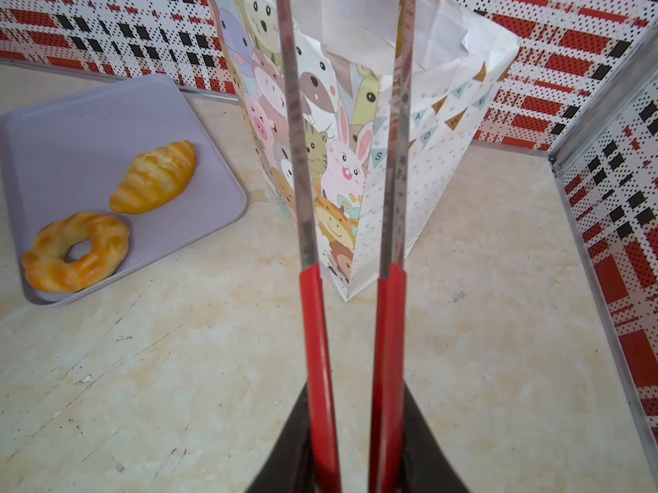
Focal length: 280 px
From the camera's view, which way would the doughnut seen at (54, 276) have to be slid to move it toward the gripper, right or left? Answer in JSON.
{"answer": "right"}

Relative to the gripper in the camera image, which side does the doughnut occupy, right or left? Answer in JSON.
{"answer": "left"}

